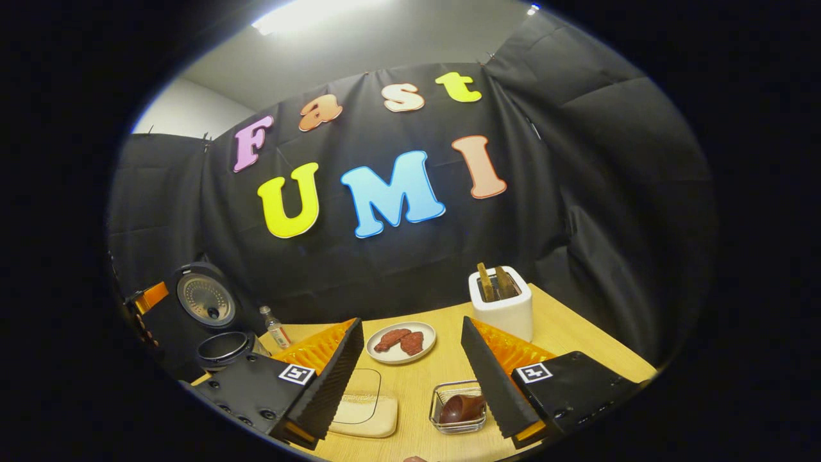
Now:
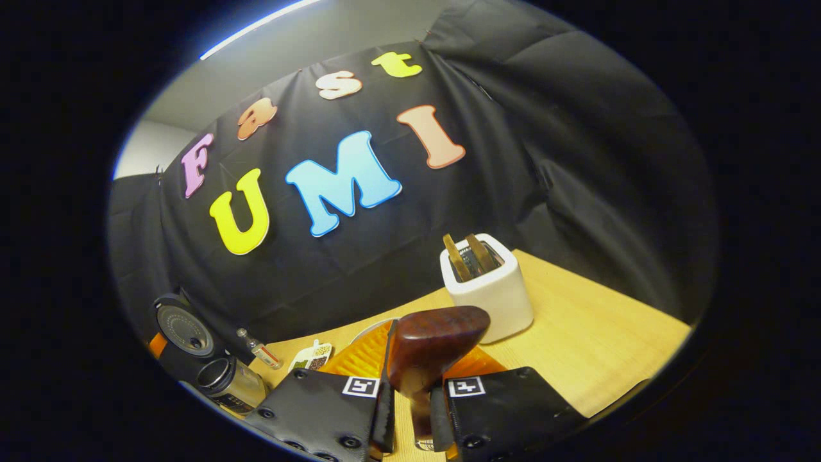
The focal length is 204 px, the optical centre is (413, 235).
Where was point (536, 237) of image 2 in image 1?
[550, 275]
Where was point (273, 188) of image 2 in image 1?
[327, 184]
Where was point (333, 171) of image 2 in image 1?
[387, 182]
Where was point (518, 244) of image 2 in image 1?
[533, 278]
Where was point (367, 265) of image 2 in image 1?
[398, 272]
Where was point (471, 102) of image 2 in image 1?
[522, 140]
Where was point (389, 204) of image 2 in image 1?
[431, 223]
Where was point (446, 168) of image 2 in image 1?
[486, 199]
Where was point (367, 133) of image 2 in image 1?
[423, 154]
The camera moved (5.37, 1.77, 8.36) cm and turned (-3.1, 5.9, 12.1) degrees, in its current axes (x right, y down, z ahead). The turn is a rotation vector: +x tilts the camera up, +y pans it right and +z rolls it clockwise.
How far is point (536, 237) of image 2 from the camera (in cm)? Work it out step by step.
Same point in image 1: (550, 275)
Lens distortion: too large to triangulate
Depth by eye ≈ 70.6 cm
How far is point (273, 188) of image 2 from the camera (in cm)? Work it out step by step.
Same point in image 1: (327, 184)
Lens distortion: too large to triangulate
Depth by eye ≈ 60.6 cm
